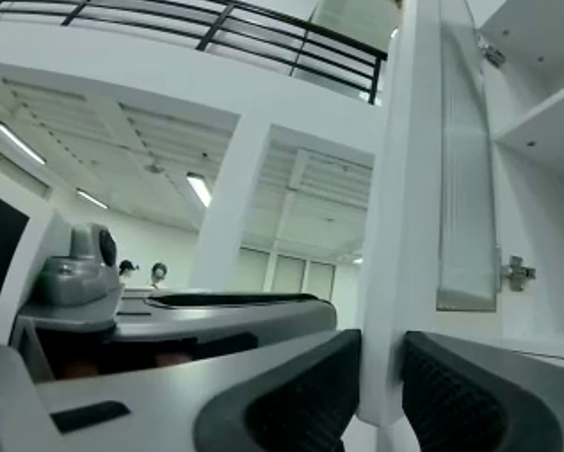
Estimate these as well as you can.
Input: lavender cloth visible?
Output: no
Input: Is there a hinge in this image?
Output: yes
Input: Distance from camera: which is greater, the surface at (383,292) or the surface at (265,379)?
Output: the surface at (383,292)
